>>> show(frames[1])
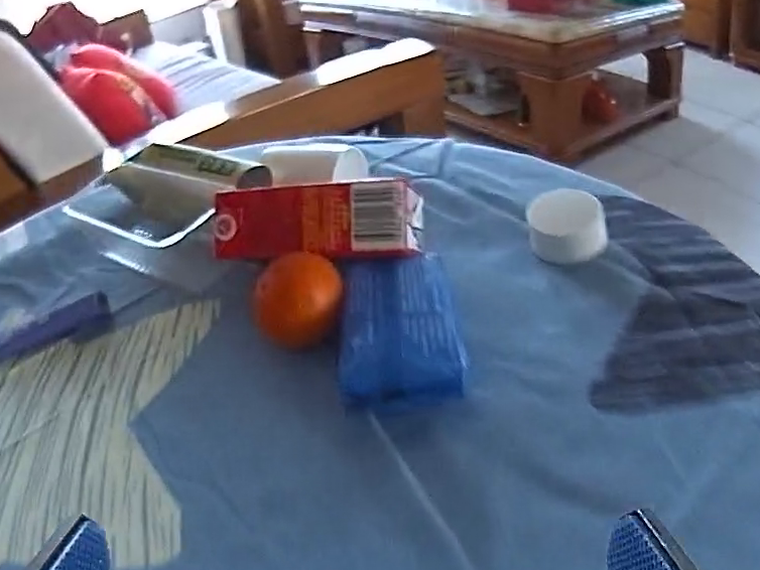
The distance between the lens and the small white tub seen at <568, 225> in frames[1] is 10 inches.
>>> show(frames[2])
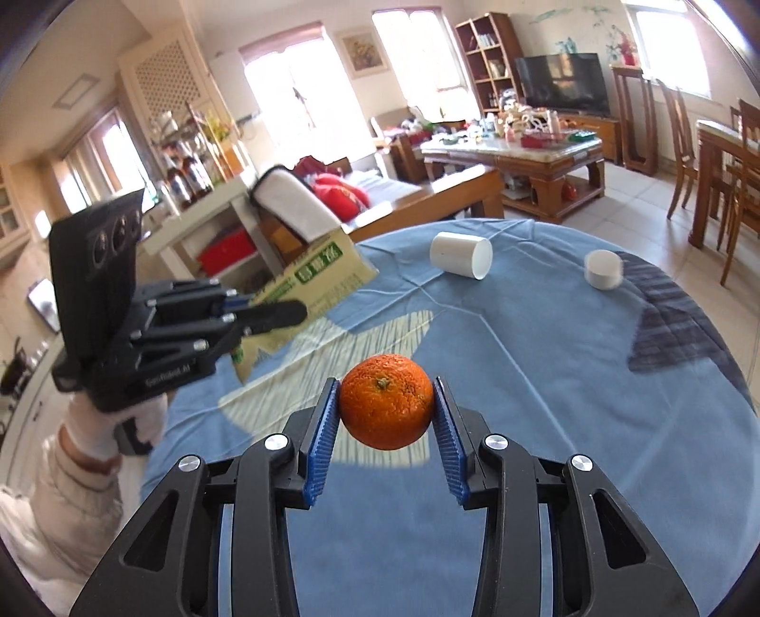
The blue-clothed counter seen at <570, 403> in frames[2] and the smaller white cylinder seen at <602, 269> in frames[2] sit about 5 inches from each other.
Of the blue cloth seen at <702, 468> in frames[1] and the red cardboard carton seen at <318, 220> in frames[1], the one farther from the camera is the red cardboard carton.
